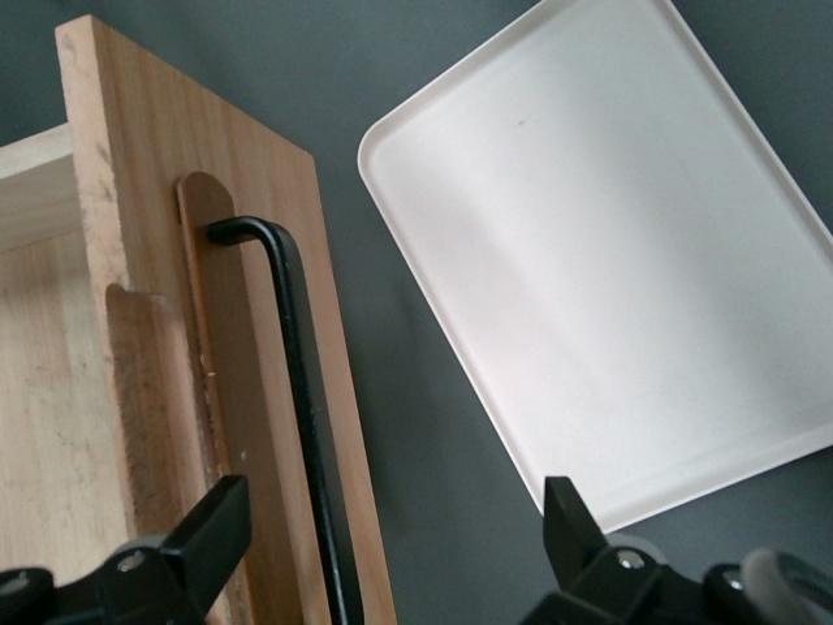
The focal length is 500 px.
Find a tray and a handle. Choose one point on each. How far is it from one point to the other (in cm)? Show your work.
Tray: pixel (612, 259), depth ≈ 39.0 cm
Handle: pixel (301, 417), depth ≈ 17.1 cm
Gap across the image ≈ 20.4 cm
Depth gap = 39.0 − 17.1 = 21.9 cm
Total distance = √(gap across the image² + depth gap²) = √(20.4² + 21.9²) = 29.9 cm
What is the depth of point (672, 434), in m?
0.377
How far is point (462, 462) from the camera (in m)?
0.430
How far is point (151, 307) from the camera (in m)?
0.169
